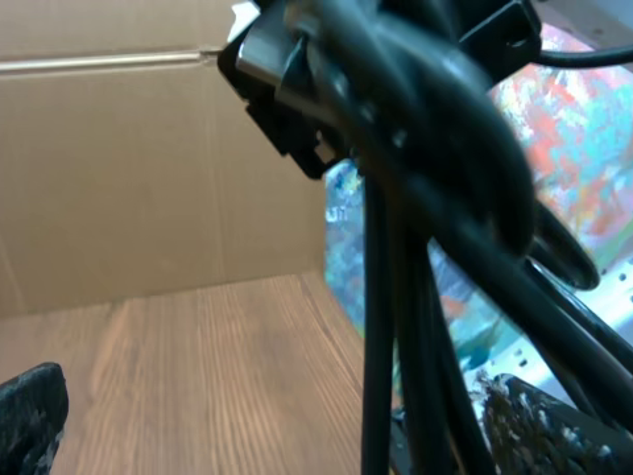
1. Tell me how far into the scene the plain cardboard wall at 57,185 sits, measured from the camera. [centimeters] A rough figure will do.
69 cm
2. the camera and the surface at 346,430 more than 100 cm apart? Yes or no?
no
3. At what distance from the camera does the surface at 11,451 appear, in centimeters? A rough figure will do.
7 cm
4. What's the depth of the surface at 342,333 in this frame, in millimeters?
733 mm
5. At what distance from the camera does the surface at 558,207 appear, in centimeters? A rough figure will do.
107 cm
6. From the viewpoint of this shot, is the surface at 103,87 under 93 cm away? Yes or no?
yes
